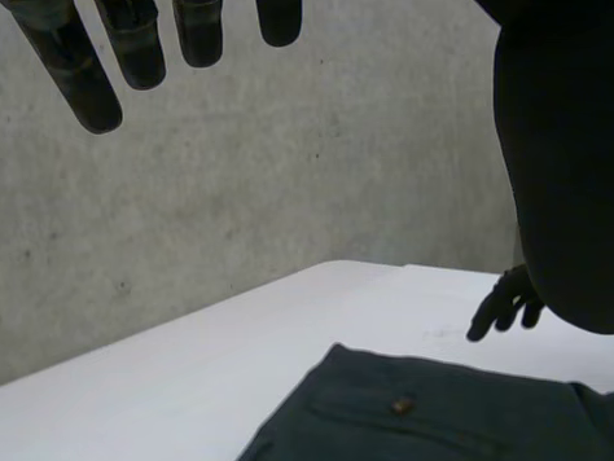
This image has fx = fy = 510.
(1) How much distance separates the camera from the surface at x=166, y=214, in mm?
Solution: Depth: 769 mm.
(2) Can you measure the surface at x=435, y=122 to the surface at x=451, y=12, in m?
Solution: Just about 0.285 m.
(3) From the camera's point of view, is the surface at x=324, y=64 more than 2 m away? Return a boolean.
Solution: false
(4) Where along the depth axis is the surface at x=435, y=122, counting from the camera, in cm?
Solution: It's roughly 127.7 cm from the lens.
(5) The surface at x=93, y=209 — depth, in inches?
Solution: Maybe 27.2 in.
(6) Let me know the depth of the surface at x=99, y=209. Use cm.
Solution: Its depth is about 69.4 cm.
